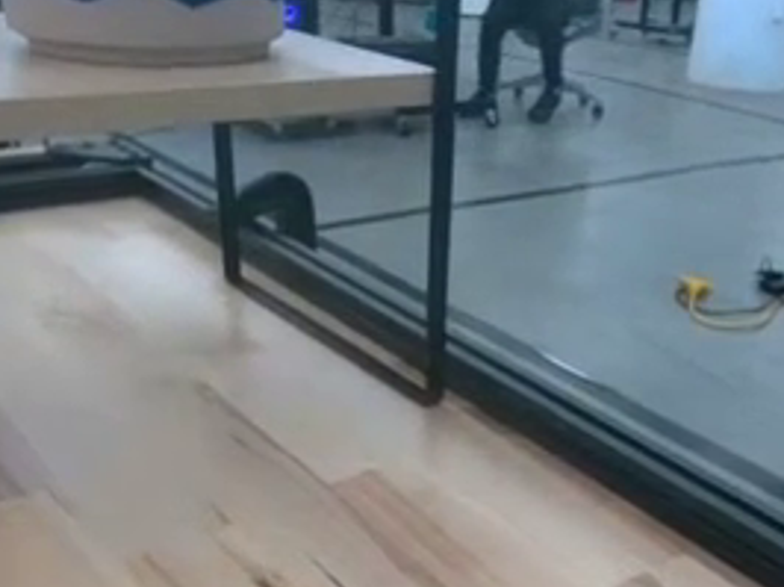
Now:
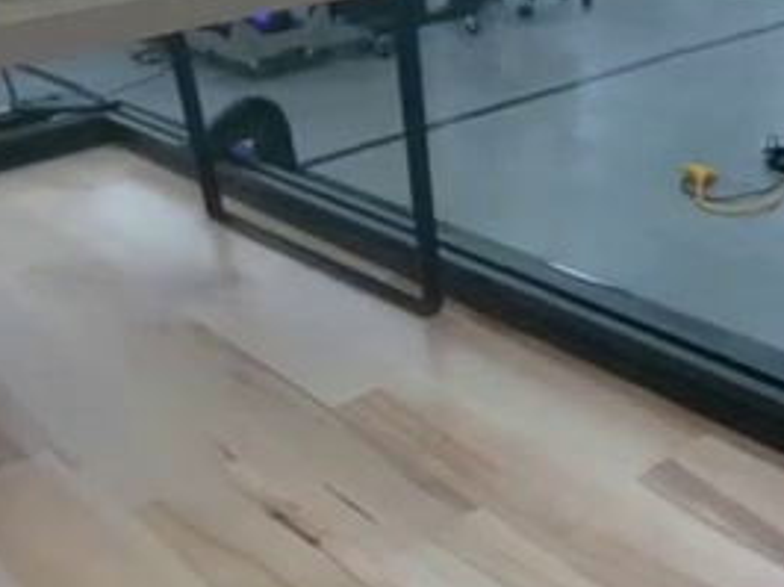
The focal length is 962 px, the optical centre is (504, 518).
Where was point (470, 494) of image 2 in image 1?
[453, 585]
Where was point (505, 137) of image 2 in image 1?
[512, 227]
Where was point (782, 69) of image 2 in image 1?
[778, 198]
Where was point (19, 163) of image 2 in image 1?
[46, 204]
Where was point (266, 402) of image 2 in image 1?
[264, 470]
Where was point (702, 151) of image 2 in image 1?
[698, 265]
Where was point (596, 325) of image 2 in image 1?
[589, 436]
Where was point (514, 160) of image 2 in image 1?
[518, 251]
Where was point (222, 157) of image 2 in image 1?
[246, 225]
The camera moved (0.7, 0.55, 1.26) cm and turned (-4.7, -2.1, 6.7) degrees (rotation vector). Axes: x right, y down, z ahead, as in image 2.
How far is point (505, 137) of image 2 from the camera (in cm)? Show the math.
In image 1: (512, 227)
Lens distortion: small
Corrected for the turn = (512, 227) rotated by (4.7, 2.1, -6.7) degrees = (508, 138)
Shift in x = 508 − 505 = 3 px, too small to triangulate
Depth by eye ≈ 339.2 cm
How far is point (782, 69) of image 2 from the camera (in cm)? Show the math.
In image 1: (778, 198)
Lens distortion: small
Corrected for the turn = (778, 198) rotated by (4.7, 2.1, -6.7) degrees = (780, 70)
Shift in x = 780 − 782 = -2 px, too small to triangulate
Depth by eye ≈ 384.1 cm
